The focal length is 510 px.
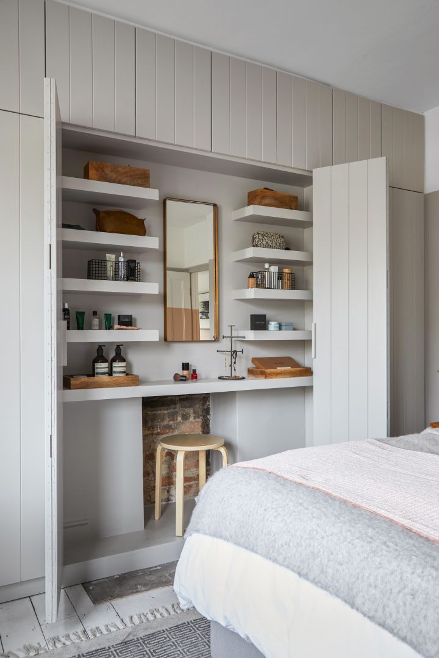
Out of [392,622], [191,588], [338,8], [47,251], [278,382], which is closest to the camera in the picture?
[392,622]

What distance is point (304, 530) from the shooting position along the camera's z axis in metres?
1.33

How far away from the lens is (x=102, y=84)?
8.86 ft

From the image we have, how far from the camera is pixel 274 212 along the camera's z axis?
3.38m

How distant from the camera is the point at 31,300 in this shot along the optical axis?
2494 millimetres

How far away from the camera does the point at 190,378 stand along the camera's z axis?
327 centimetres

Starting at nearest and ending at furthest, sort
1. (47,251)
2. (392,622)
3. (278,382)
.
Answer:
(392,622) → (47,251) → (278,382)

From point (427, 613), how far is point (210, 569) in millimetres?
768

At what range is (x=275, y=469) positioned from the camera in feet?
5.60

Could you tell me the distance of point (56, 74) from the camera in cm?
257

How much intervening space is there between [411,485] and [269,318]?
2183 millimetres

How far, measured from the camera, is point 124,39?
2760 mm

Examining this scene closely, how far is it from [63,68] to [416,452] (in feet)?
8.01

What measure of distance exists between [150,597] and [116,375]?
1.13 m

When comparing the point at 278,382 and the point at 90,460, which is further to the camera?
the point at 278,382

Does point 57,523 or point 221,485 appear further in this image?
point 57,523

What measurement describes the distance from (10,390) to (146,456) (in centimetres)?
118

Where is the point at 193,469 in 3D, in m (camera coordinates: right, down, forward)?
(-0.18, 0.98, 3.55)

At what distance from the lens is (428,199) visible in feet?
12.9

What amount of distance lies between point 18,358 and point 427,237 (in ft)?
10.2

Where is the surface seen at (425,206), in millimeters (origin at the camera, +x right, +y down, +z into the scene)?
(1601, -956, 3973)

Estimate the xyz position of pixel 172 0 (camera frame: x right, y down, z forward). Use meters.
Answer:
(-0.24, -1.68, 2.61)

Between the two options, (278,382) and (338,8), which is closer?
(338,8)
